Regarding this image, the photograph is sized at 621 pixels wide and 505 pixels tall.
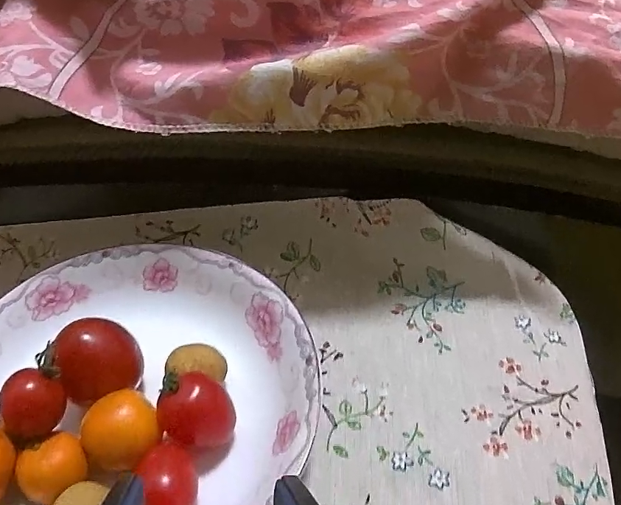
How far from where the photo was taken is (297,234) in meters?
0.296

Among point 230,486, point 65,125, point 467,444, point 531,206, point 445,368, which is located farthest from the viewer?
point 65,125

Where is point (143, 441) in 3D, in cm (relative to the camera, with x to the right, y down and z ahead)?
(-6.5, 7.3, 19.8)

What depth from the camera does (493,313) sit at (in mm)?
278

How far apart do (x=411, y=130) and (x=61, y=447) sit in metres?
0.228

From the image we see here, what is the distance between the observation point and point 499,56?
0.779 ft

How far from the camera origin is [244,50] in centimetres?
25.1

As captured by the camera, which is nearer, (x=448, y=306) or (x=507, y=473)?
(x=507, y=473)

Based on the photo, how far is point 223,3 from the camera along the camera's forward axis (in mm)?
238

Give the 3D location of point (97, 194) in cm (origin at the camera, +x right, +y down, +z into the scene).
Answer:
(-12.0, -3.6, 29.8)

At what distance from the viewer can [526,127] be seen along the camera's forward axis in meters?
0.265

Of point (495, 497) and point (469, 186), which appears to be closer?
point (495, 497)

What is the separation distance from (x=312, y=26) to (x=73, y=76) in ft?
0.385

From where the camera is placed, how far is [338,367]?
0.257 metres

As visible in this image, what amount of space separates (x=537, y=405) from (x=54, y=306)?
247mm

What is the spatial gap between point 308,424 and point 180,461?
5.1 centimetres

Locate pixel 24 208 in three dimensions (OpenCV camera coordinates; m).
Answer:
(-0.172, -0.033, 0.305)

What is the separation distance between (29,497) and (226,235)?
0.172 m

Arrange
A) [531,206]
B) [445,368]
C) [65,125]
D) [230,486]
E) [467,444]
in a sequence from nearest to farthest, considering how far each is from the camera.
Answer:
[230,486], [467,444], [445,368], [531,206], [65,125]

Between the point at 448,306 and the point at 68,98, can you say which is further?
the point at 448,306

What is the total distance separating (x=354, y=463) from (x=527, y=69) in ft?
0.646

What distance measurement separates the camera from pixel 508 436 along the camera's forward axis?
0.226 m

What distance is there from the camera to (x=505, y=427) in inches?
9.03
